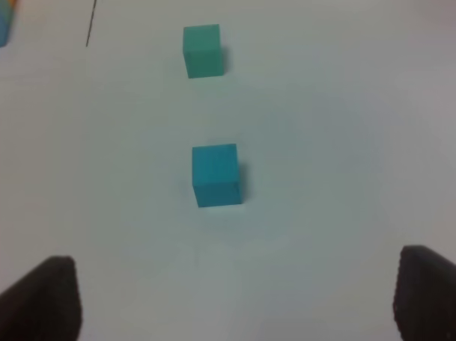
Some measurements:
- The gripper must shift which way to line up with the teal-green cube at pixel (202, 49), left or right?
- left
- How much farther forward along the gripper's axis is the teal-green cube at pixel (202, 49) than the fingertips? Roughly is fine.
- 39 cm
